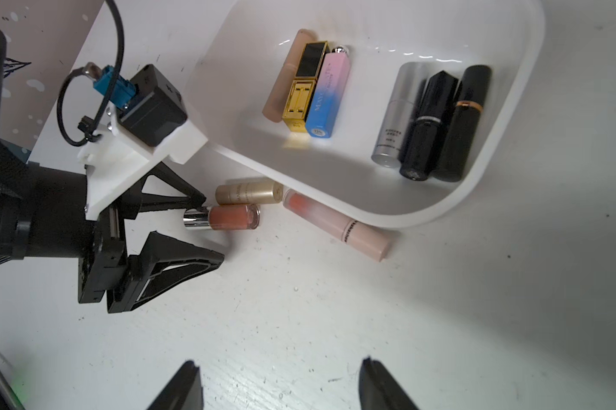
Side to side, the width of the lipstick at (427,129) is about 2 cm.
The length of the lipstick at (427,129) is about 8 cm.
